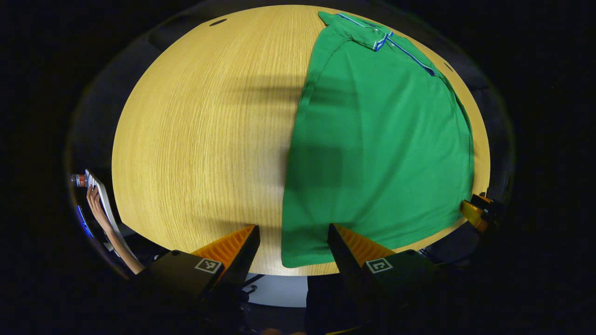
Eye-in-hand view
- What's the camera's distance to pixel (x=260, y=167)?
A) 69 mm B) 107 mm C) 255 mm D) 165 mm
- D
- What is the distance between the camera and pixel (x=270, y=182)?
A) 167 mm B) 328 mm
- A
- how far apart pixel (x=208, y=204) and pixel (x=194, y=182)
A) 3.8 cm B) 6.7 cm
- A
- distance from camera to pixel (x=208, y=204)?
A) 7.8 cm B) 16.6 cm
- B
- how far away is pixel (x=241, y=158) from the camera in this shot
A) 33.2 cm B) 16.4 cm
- B
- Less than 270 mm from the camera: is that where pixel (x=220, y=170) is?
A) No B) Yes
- B
